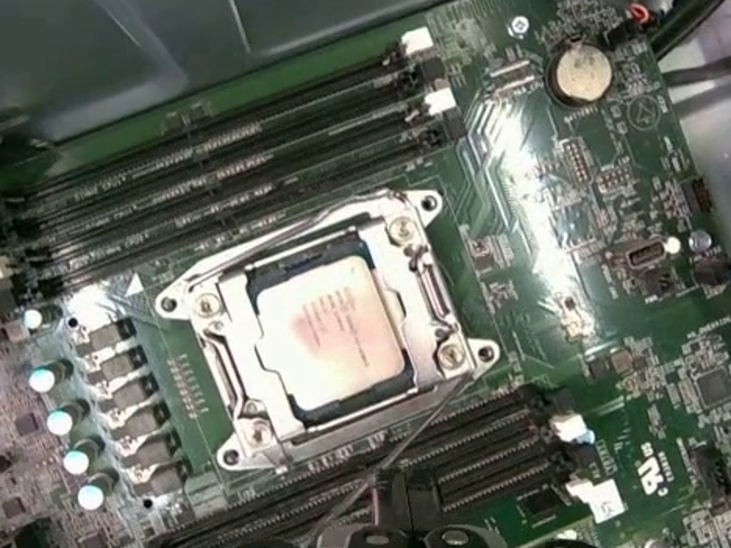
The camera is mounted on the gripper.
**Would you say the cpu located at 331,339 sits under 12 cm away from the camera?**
nope

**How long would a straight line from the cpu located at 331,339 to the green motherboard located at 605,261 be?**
approx. 10.1 cm

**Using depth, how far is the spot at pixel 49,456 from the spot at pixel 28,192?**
approx. 8.8 cm

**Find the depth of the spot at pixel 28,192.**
approx. 20.1 cm

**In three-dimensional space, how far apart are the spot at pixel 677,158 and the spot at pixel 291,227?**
approx. 14.0 cm

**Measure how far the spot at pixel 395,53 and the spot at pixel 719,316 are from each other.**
approx. 14.9 cm

